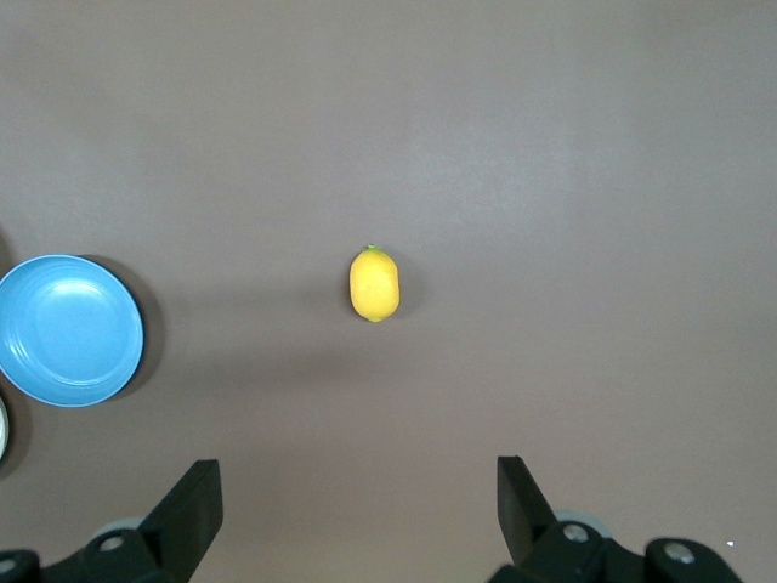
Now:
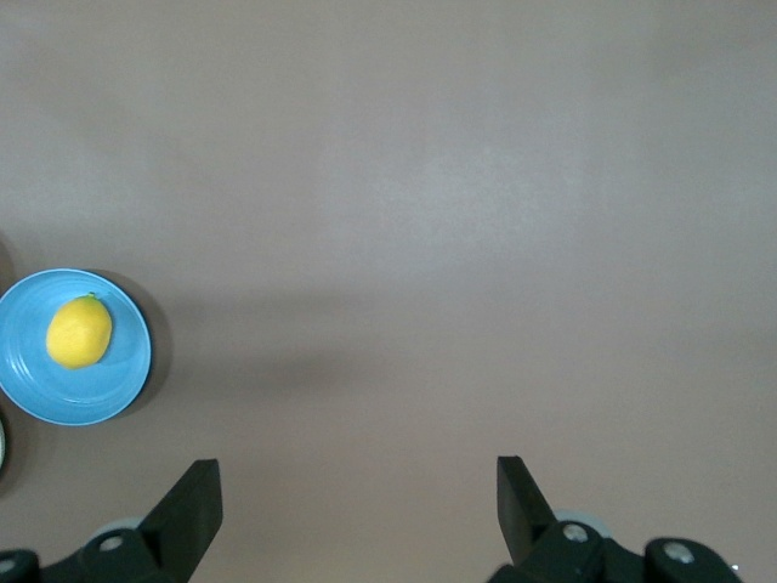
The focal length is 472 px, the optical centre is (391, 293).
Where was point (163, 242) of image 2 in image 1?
[152, 227]
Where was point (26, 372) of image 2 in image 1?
[24, 353]
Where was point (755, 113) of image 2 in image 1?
[750, 81]
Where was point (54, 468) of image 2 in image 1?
[55, 449]
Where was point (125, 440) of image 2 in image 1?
[122, 422]
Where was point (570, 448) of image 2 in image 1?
[561, 428]
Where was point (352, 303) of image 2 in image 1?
[339, 284]
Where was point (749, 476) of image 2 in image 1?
[746, 455]
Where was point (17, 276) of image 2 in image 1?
[14, 261]
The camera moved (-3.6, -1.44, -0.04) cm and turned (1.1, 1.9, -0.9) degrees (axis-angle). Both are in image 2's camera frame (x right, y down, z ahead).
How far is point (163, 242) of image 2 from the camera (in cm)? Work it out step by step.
Match in image 1: (152, 227)
Lens distortion: small
Without the rotation = (152, 227) rotated by (-1.1, -1.9, 0.9) degrees = (134, 231)
Parallax in x = 134 − 163 = -29 px
Pixels from centre = 134 − 391 = -257 px
Depth = (focal length × move right − pixels from centre × move ahead) / parallax = (472 × (-3.6) − (-257) × (-0.04)) / (-29) = (-1699.2 − 10.28) / (-29) = -1709.48 / (-29) = 58.9 cm
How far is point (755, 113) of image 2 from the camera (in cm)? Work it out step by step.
Match in image 1: (750, 81)
Lens distortion: small
Without the rotation = (750, 81) rotated by (-1.1, -1.9, 0.9) degrees = (726, 102)
Parallax in x = 726 − 755 = -29 px
Pixels from centre = 726 − 391 = 335 px
Depth = (focal length × move right − pixels from centre × move ahead) / parallax = (472 × (-3.6) − 335 × (-0.04)) / (-29) = (-1699.2 − (-13.4)) / (-29) = -1685.8 / (-29) = 58.1 cm
